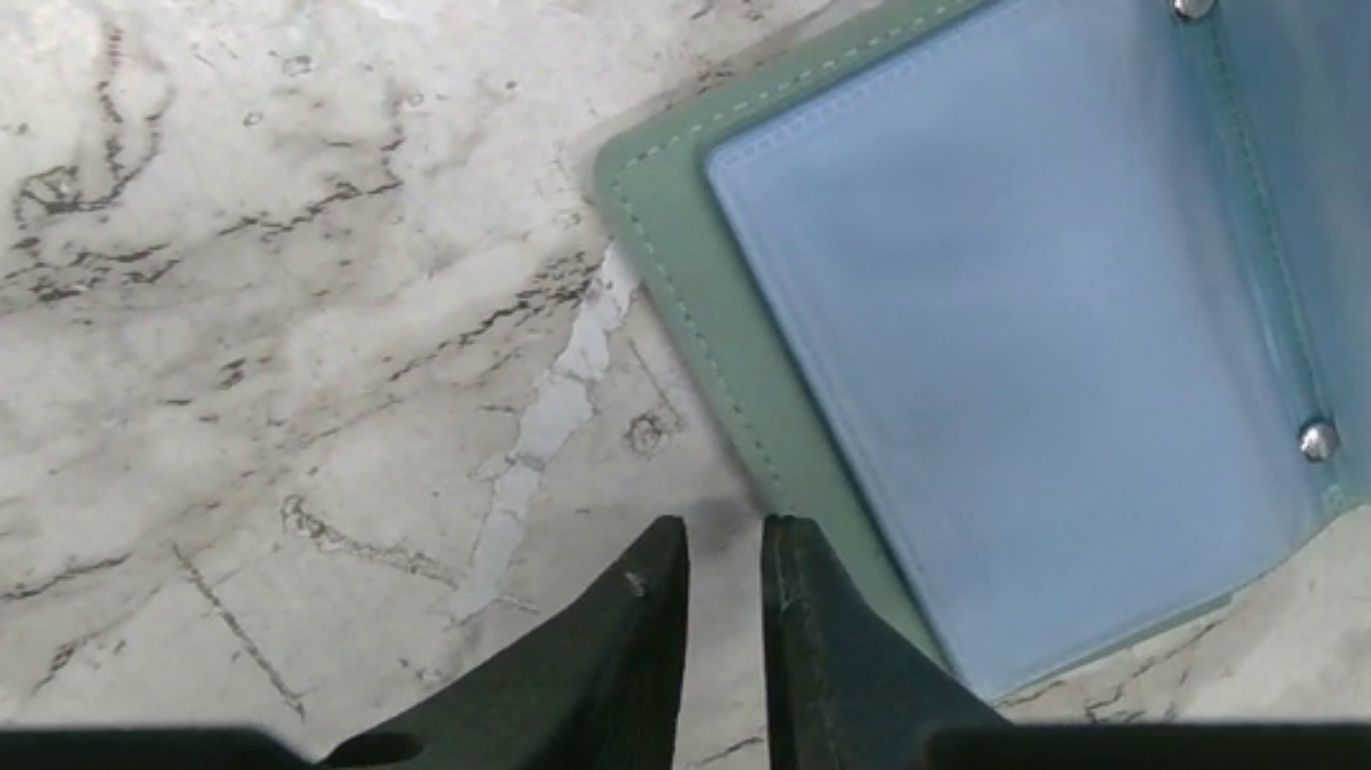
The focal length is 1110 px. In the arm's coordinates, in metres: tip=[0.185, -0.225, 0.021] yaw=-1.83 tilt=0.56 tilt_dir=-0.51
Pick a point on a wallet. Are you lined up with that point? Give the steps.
Wallet: at (1155, 248)
Going straight down, the gripper lands at: (715, 499)
Offset right in the picture ~ 0.061 m
Offset up in the picture ~ 0.037 m
Picture right, in the arm's axes = (cos(yaw), sin(yaw)) = (cos(-1.83), sin(-1.83)) = (-0.256, -0.967)
Picture up, in the arm's axes = (-sin(yaw), cos(yaw)) = (0.967, -0.256)
Move = offset right * picture right + offset up * picture up = 0.061 * (-0.256, -0.967) + 0.037 * (0.967, -0.256) = (0.020, -0.068) m
New position = tip + move = (0.185, -0.225) + (0.020, -0.068) = (0.205, -0.293) m
Length of the move = sqrt(0.020**2 + (-0.068)**2) = 0.071 m
Lined up (within 0.02 m)? 0.071 >= 0.02, so no
